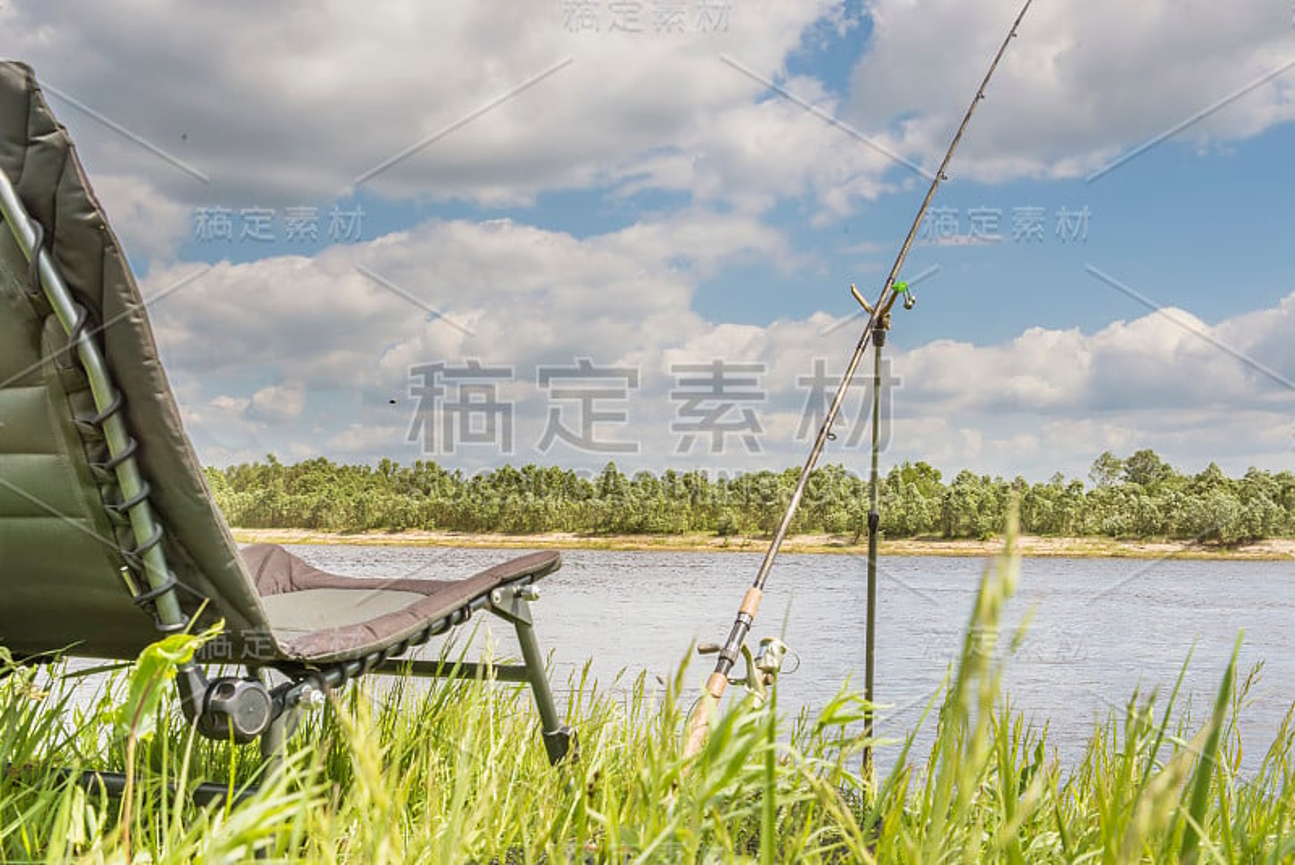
- proximity winner the fishing reel vs the chair leg at 534,669: The fishing reel
- the chair seat cushion range from camera: 2.24 m
- the chair leg at 534,669 → the fishing reel at 756,666 length: 0.54 m
- the point at 23,349 depth value: 1.65 m
- the point at 366,642 camera range: 1.87 m
- the chair seat cushion at 366,603 to the point at 366,642 straight line: 0.38 m
- point-to-point distance the point at 8,554–the point at 185,496: 0.29 m
